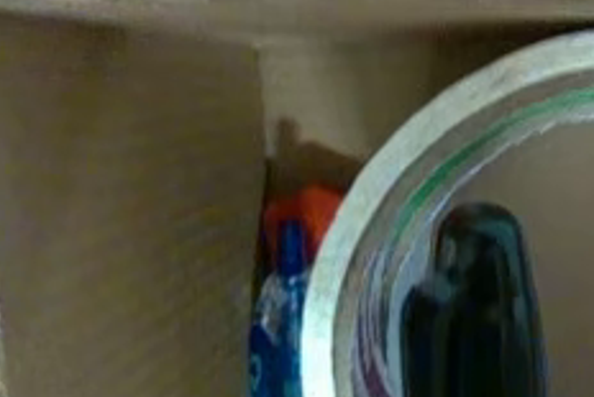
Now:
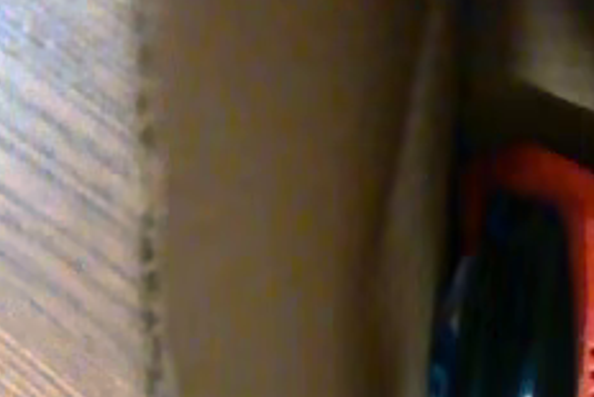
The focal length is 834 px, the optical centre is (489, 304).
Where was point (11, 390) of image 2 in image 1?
out of view
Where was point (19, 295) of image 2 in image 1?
out of view
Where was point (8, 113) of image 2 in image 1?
out of view
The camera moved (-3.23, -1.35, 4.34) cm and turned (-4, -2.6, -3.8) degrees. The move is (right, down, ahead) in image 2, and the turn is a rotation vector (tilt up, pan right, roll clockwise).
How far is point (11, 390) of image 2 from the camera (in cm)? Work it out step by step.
Match in image 1: out of view, so can't triangulate
Estimated depth: about 16.4 cm
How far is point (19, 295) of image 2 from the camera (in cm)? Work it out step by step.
Match in image 1: out of view, so can't triangulate
Estimated depth: about 15.7 cm
